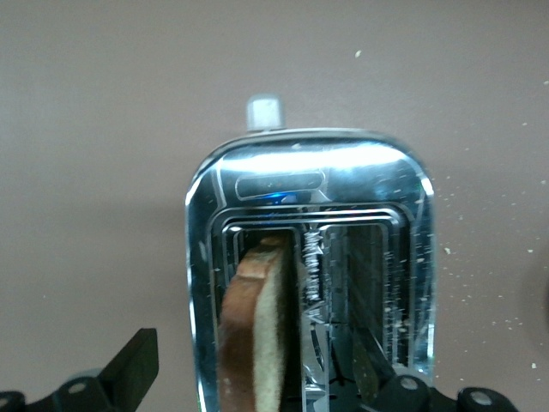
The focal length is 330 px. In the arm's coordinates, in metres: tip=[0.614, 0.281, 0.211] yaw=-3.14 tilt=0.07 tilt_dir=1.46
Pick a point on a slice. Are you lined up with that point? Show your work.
Slice: pixel (252, 351)
Where the gripper would land: (256, 335)
Error right in the image ≈ -0.002 m
Error up in the image ≈ -0.006 m
Image right, in the arm's axes = (cos(yaw), sin(yaw)) = (cos(-3.14), sin(-3.14)) = (-1.000, -0.002)
Image up, in the arm's axes = (-sin(yaw), cos(yaw)) = (0.002, -1.000)
Move = error right * image right + error up * image up = -0.002 * (-1.000, -0.002) + (-0.006) * (0.002, -1.000) = (0.002, 0.006) m
Target = tip + move = (0.614, 0.281) + (0.002, 0.006) = (0.616, 0.287) m
Distance to move = sqrt(0.002^2 + 0.006^2) = 0.006 m
Lined up (within 0.02 m)? 0.006 < 0.02, so yes
